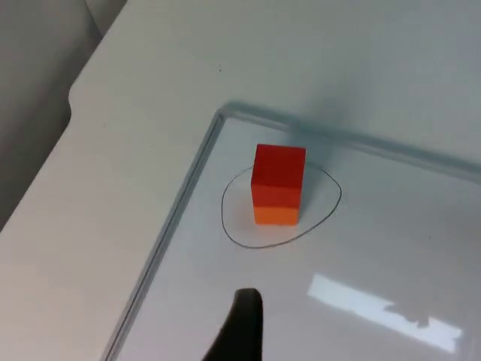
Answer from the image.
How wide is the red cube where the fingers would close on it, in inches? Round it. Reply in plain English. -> Probably around 2 in.
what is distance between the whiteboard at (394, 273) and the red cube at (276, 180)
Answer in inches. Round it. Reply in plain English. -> roughly 7 in
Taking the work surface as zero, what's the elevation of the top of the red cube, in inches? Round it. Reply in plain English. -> It reaches 4 in.
